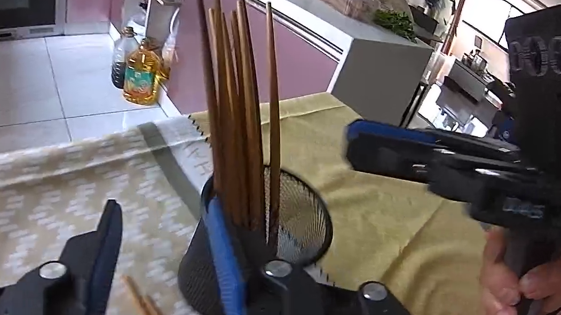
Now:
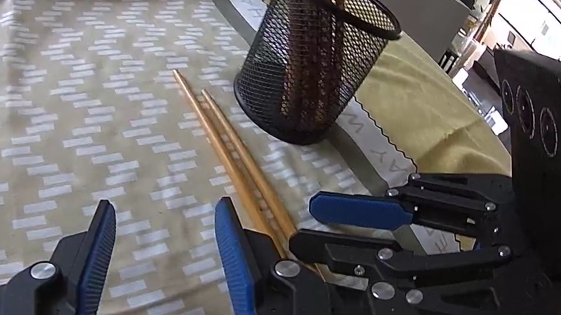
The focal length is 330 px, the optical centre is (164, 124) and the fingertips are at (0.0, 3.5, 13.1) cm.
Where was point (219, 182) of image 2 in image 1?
out of view
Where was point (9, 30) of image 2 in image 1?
out of view
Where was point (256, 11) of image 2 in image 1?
[202, 167]
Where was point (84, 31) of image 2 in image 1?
[38, 233]
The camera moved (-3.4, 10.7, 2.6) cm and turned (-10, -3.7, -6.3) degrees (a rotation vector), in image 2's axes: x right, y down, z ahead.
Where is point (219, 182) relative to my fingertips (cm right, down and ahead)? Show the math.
Same point in image 1: out of view, so can't triangulate
Depth by eye ≈ 17.4 cm
Right of the camera ≈ 3.0 cm
Down from the camera ≈ 3.2 cm
Offset = (right, down, depth) - fingertips = (3.0, 3.2, 17.4) - (0.0, 3.5, 13.1) = (3.0, -0.3, 4.3) cm
Would the fingertips close on that exact spot? no
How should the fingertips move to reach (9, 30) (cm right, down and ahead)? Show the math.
Same point in image 1: out of view, so can't triangulate
Depth by eye ≈ 21.7 cm
Right of the camera ≈ -11.4 cm
Down from the camera ≈ -7.0 cm
Offset = (right, down, depth) - fingertips = (-11.4, -7.0, 21.7) - (0.0, 3.5, 13.1) = (-11.4, -10.5, 8.6) cm
Would the fingertips close on that exact spot? no
